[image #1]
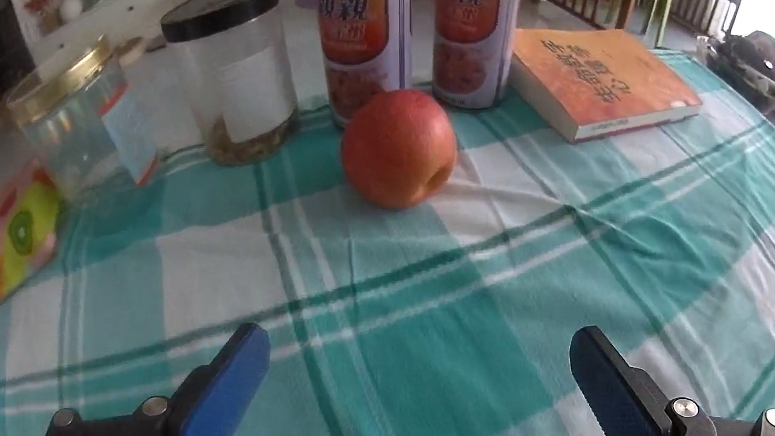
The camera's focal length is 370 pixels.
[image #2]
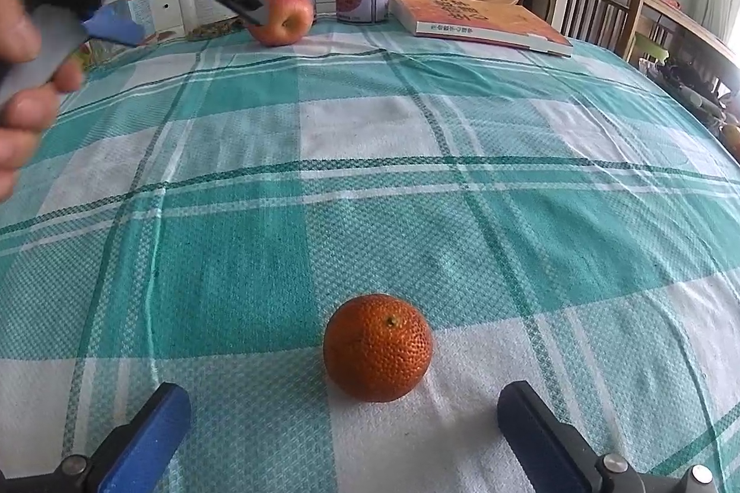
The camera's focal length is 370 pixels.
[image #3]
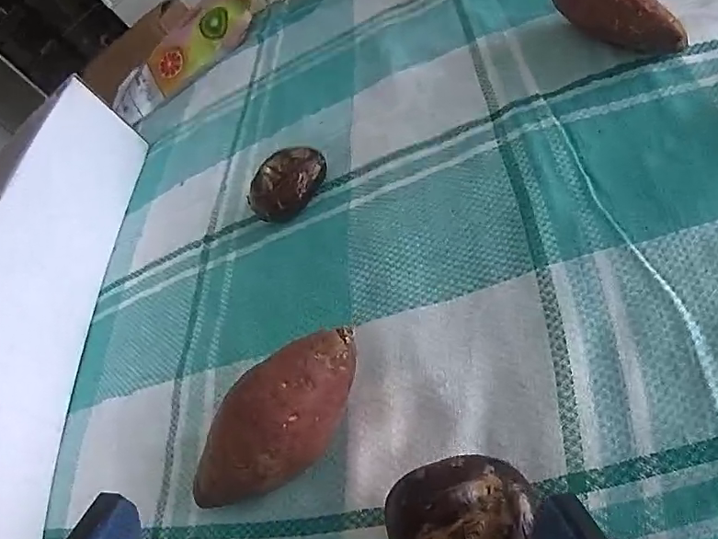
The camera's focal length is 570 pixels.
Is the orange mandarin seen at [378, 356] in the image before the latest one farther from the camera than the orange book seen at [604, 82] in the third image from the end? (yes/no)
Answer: no
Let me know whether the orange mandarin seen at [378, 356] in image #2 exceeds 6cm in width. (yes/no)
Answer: no
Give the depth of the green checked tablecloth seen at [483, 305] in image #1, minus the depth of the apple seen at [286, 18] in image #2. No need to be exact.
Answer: -9cm
